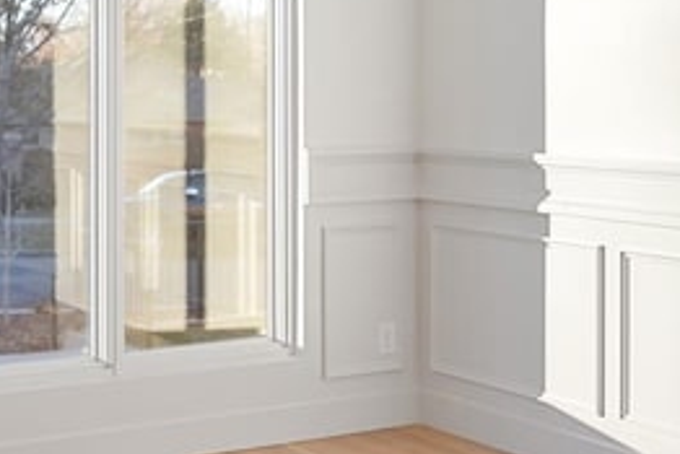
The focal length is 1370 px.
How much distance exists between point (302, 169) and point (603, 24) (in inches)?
49.1

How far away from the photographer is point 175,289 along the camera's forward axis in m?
4.94

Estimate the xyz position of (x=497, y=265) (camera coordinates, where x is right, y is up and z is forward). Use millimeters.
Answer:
(560, -135, 4987)

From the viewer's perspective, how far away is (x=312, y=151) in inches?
200

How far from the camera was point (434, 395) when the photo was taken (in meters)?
5.33

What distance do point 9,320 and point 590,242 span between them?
1.95 meters

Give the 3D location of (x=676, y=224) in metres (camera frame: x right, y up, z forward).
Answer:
(1.02, 0.01, 4.27)

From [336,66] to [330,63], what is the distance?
0.03 metres

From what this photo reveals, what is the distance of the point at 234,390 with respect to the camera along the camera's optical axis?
497cm

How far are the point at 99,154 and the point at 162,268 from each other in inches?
19.2

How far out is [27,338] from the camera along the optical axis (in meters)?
4.63

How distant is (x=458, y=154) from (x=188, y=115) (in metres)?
1.01

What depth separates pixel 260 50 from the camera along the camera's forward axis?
5054mm

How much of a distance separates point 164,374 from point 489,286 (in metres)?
1.21

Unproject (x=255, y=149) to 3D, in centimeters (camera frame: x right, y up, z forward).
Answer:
(-31, 29, 508)

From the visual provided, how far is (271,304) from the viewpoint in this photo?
5150mm

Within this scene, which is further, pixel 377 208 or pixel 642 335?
pixel 377 208

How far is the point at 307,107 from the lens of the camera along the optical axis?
5055 mm

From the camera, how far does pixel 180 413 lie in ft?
15.9
